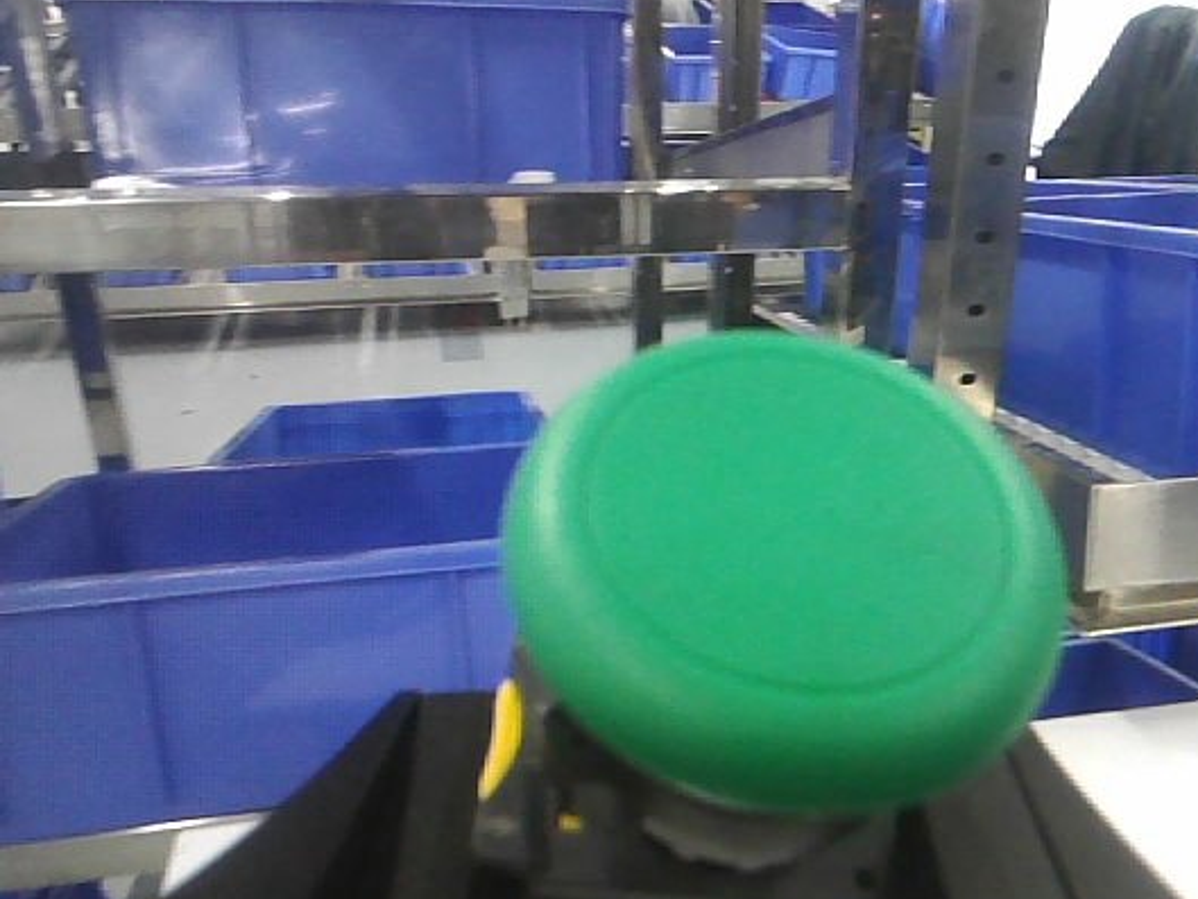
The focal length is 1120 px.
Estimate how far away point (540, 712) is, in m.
0.09
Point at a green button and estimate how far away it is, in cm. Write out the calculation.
Location: (782, 560)
Endpoints: (507, 519), (1060, 630)
Span in pixels = √((1060 − 507)² + (630 − 519)²) = 564 px
True span ≈ 4.0 cm
Distance = focal length × true span ÷ span in pixels = 1120 × 4.0 ÷ 564 = 7.9 cm
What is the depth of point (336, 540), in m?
1.02
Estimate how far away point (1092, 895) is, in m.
0.08
